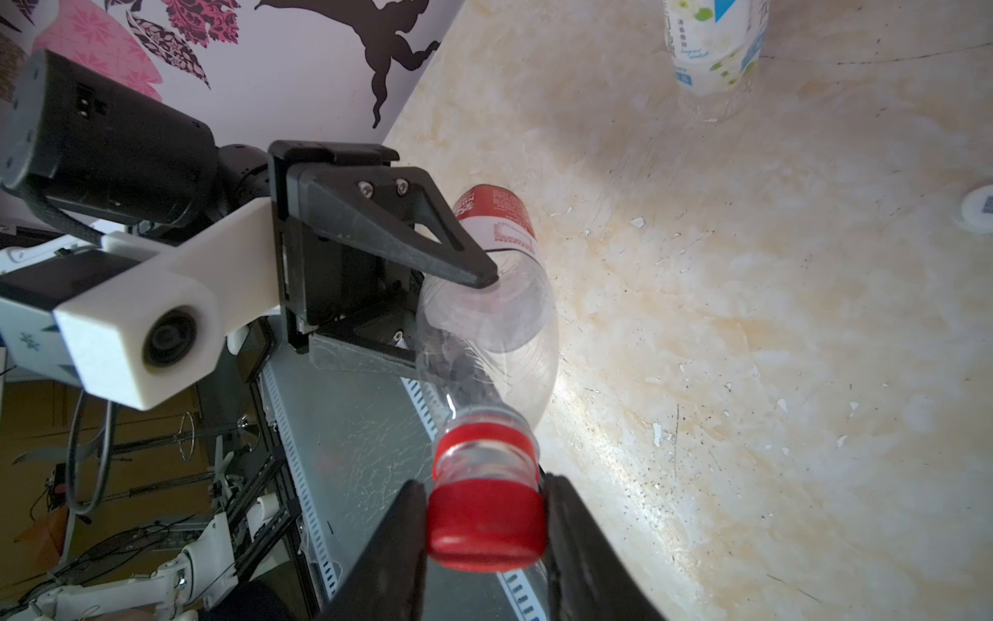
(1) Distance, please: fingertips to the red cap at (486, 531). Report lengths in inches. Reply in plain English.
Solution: The red cap at (486, 531) is located 0.7 in from the end effector's fingertips.
